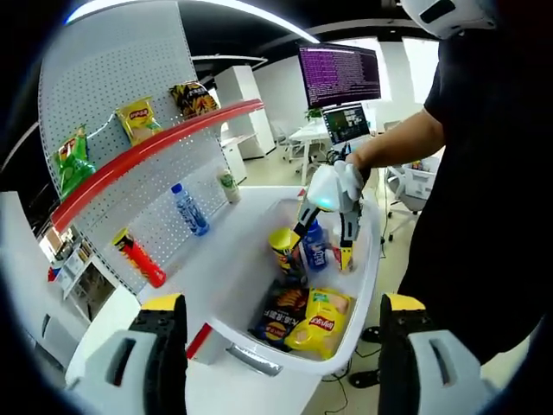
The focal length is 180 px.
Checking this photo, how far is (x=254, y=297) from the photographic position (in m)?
0.453

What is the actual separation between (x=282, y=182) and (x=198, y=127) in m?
2.617

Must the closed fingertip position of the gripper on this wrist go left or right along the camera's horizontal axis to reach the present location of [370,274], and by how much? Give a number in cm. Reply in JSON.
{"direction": "right", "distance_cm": 15.2}

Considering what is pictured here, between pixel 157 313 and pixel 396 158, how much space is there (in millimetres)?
391

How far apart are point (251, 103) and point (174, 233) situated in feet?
1.787

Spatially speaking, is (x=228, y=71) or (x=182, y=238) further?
(x=228, y=71)

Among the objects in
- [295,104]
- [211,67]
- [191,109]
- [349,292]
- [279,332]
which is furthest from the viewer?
[295,104]

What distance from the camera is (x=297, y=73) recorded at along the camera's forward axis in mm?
3732

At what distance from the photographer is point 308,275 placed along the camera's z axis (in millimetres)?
566

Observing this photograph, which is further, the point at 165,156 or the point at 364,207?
the point at 165,156

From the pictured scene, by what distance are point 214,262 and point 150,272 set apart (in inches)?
8.57

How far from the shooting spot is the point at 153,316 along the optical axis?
0.066m

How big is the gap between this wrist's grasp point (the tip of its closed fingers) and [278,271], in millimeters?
438

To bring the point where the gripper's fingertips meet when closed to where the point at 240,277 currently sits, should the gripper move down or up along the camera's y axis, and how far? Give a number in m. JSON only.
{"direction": "down", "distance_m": 0.115}

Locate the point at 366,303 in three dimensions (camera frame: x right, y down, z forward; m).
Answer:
(0.129, 0.144, 0.231)

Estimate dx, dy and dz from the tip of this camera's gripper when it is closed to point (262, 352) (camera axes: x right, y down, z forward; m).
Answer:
(-0.028, 0.162, 0.086)

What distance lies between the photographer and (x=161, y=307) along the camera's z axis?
0.075m

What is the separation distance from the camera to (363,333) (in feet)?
2.877

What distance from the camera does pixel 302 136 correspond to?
229.5 centimetres

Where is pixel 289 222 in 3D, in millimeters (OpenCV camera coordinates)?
(21, 40, 581)

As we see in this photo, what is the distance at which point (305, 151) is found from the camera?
7.953ft

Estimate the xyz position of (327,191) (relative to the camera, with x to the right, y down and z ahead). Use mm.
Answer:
(64, -26, 251)

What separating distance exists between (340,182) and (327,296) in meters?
0.328

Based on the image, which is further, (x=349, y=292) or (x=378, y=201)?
(x=378, y=201)

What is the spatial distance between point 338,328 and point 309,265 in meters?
0.236

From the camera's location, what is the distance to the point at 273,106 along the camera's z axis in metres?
4.570

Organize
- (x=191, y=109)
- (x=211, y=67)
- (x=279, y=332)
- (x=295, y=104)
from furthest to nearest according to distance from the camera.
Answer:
(x=295, y=104), (x=211, y=67), (x=191, y=109), (x=279, y=332)
